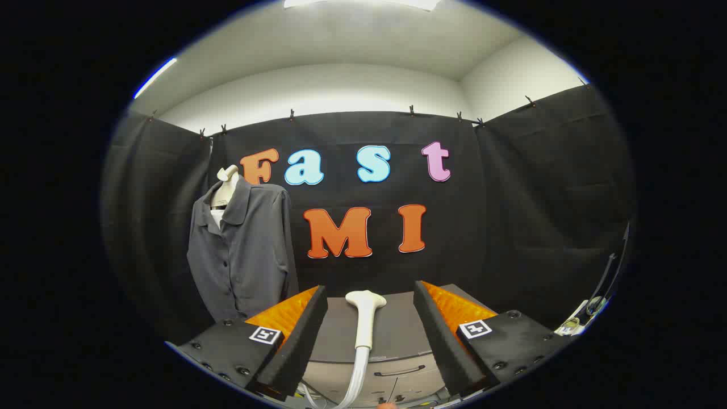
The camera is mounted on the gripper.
| the grey button-up shirt depth value (centimetres) | 40.4 |
| Distance (the spot at column 292, row 182, the spot at column 289, row 276) (centimetres) | 80.7 |
